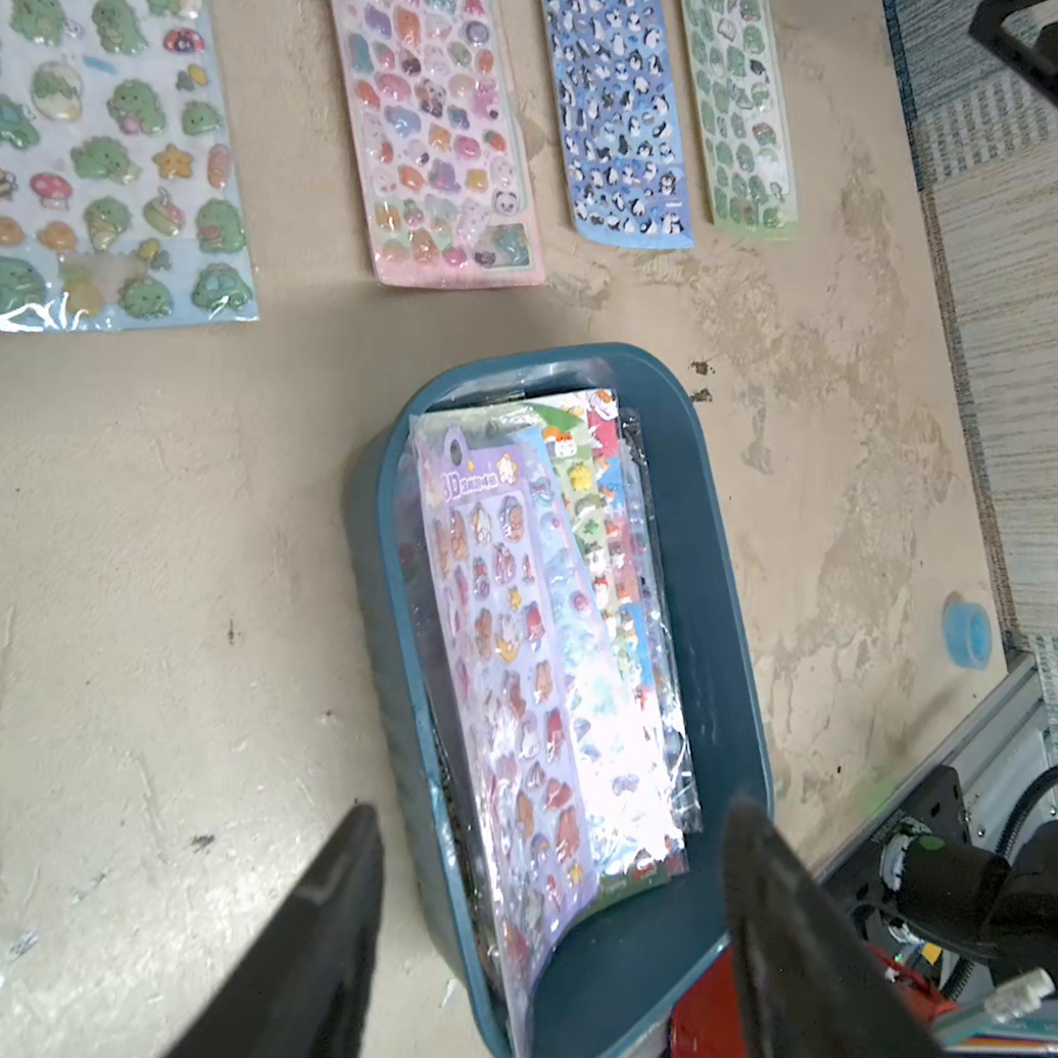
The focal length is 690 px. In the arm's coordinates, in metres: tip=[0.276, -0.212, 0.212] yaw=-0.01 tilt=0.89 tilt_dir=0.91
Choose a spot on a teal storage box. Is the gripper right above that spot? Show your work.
Teal storage box: pixel (714, 527)
Going straight down, the gripper lands at: (234, 683)
Offset right in the image ≈ 0.191 m
Offset up in the image ≈ 0.057 m
Image right, in the arm's axes = (cos(yaw), sin(yaw)) = (cos(-0.01), sin(-0.01)) = (1.000, -0.010)
Image up, in the arm's axes = (-sin(yaw), cos(yaw)) = (0.010, 1.000)
Move = offset right × image right + offset up × image up = 0.191 × (1.000, -0.010) + 0.057 × (0.010, 1.000) = (0.192, 0.055) m
Target = tip + move = (0.276, -0.212) + (0.192, 0.055) = (0.468, -0.157) m
Length of the move = √(0.192² + 0.055²) = 0.200 m
Lined up (within 0.02 m)? 0.200 ≥ 0.02, so no
